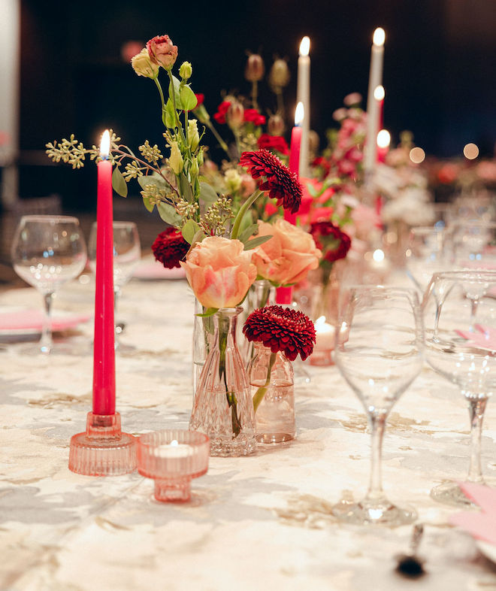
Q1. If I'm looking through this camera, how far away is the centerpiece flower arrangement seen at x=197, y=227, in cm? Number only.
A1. 116.0

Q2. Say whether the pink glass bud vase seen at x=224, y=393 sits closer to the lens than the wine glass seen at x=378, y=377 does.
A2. nope

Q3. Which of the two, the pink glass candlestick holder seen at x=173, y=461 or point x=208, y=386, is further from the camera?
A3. point x=208, y=386

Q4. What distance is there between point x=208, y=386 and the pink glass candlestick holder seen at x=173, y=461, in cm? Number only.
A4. 18.1

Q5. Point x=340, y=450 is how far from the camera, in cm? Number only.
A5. 120.1

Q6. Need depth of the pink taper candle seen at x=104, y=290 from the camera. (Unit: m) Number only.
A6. 1.064

